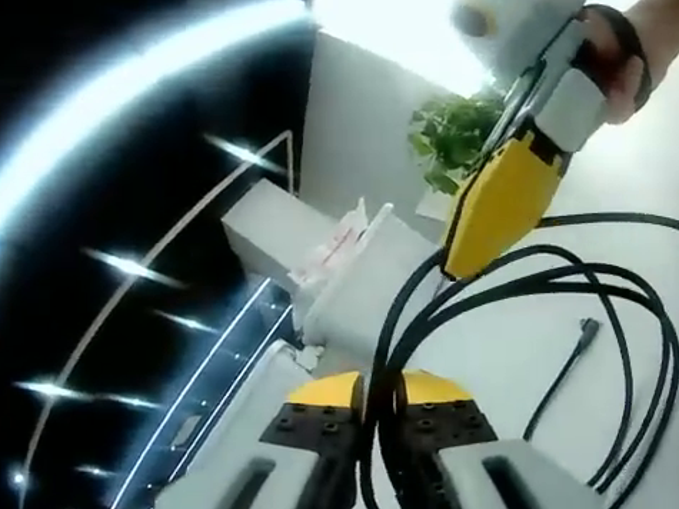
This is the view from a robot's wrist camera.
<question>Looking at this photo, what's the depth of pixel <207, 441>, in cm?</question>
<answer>Close to 51.8 cm.</answer>
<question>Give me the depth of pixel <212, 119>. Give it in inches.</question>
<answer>Roughly 93.2 in from the viewpoint.</answer>
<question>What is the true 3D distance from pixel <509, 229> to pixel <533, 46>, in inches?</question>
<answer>Around 4.2 in, point to point.</answer>
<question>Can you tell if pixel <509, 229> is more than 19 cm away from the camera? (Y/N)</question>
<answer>N</answer>
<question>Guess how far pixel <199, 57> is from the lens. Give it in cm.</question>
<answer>Maybe 179.6 cm.</answer>
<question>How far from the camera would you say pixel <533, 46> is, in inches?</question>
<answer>4.1 in, roughly.</answer>
